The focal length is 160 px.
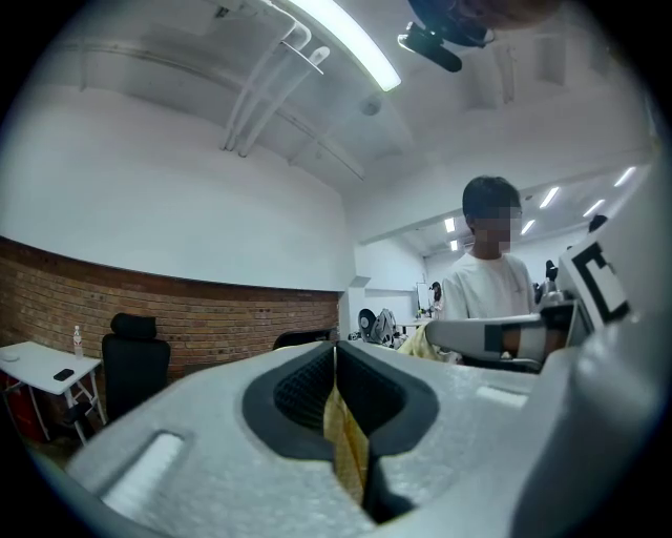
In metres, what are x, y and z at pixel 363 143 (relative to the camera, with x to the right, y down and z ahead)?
(0.382, -1.686, 1.839)

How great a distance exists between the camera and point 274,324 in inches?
60.66

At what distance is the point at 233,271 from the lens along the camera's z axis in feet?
3.994

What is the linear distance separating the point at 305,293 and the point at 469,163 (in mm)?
2581

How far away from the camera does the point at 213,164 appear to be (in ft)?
3.758

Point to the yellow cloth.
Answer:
[344, 448]

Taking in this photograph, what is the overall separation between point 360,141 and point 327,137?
1.508 ft

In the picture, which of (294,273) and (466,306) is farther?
(294,273)

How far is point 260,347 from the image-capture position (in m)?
1.381

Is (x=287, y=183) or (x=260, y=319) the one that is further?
(x=287, y=183)

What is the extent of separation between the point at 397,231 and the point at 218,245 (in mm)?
2060

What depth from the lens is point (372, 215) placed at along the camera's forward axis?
222.6cm

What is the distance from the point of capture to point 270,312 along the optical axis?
5.028ft

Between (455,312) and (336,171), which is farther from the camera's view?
(336,171)

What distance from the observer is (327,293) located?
85.62 inches

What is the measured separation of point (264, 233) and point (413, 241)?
4723 mm

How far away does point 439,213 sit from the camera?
162.0cm

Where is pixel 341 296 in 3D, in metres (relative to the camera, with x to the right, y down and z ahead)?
(0.085, 0.449, 2.290)
